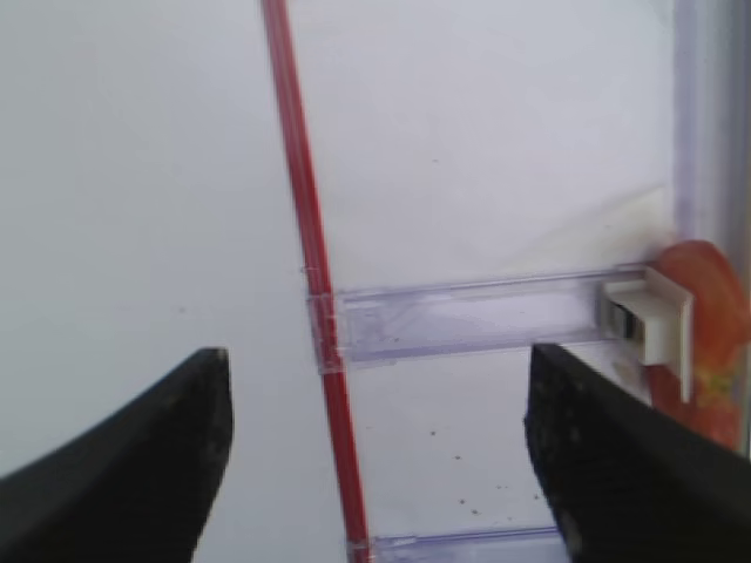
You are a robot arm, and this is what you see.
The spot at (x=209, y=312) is 0.0 centimetres above the tabletop.
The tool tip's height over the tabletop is 14.2 centimetres.
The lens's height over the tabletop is 25.0 centimetres.
